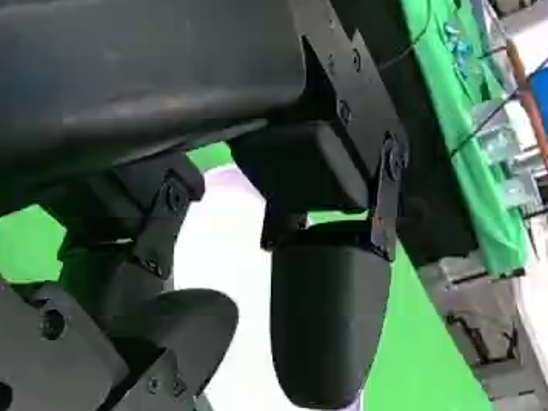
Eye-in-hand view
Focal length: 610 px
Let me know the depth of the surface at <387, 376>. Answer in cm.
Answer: 54.1 cm
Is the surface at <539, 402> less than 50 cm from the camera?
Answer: no
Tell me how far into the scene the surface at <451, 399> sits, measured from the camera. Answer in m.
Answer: 0.694 m
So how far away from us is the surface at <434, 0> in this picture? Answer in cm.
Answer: 93.8 cm
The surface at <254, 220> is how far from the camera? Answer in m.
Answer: 0.412 m
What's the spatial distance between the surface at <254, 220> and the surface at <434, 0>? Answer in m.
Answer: 0.668 m
